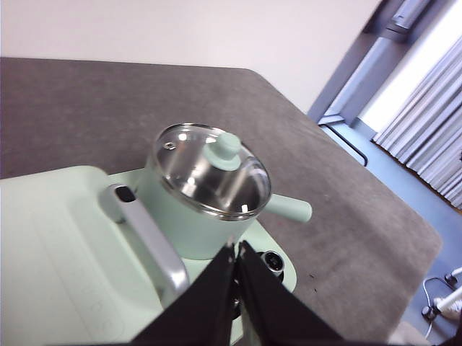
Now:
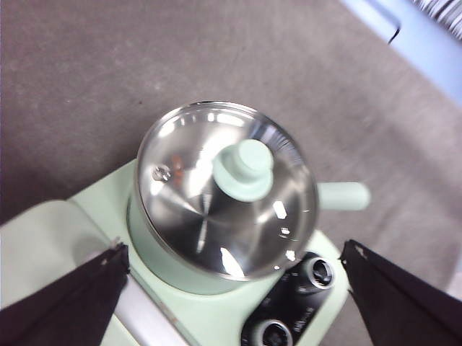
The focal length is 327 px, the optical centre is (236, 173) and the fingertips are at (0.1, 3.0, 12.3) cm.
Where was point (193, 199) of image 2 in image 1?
[188, 163]
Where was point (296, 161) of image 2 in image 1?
[256, 161]
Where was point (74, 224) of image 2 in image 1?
[101, 180]
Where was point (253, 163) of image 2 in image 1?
[230, 144]
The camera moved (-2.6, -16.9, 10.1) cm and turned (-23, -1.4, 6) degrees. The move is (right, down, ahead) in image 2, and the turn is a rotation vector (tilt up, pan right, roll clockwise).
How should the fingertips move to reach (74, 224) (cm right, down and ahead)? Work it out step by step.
Match in image 1: (101, 180)
Lens distortion: small
With the camera's turn undone = (101, 180) rotated by (23, 1.4, -6) degrees = (96, 58)
Parallax in y = 58 - 224 = -166 px
Pixels from centre = 58 - 173 = -115 px
Depth = (focal length * move down - pixels from centre * move ahead) / parallax = (327 * (-16.9) - (-115) * 10.1) / (-166) = (-5526.3 - (-1161.5)) / (-166) = -4364.8 / (-166) = 26.3 cm
Right of the camera = (x - centre x) * depth / focal length = (74 - 236) * 26.3 / 327 = -13.0 cm
Down from the camera = (y - centre y) * depth / focal length = (224 - 173) * 26.3 / 327 = 4.1 cm
Offset = (right, down, depth) - fingertips = (-13.0, 4.1, 26.3) - (0.1, 3.0, 12.3) = (-13.1, 1.1, 14.0) cm
Would the fingertips close on that exact spot? no
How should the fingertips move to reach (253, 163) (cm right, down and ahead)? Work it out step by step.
Match in image 1: (230, 144)
Lens distortion: small
With the camera's turn undone = (230, 144) rotated by (23, 1.4, -6) degrees = (227, -1)
Parallax in y = -1 - 163 = -164 px
Pixels from centre = -1 - 173 = -174 px
Depth = (focal length * move down - pixels from centre * move ahead) / parallax = (327 * (-16.9) - (-174) * 10.1) / (-164) = (-5526.3 - (-1757.4)) / (-164) = -3768.9 / (-164) = 23.0 cm
Right of the camera = (x - centre x) * depth / focal length = (253 - 236) * 23.0 / 327 = 1.2 cm
Down from the camera = (y - centre y) * depth / focal length = (163 - 173) * 23.0 / 327 = -0.7 cm
Offset = (right, down, depth) - fingertips = (1.2, -0.7, 23.0) - (0.1, 3.0, 12.3) = (1.1, -3.7, 10.7) cm
Would the fingertips close on that exact spot? no
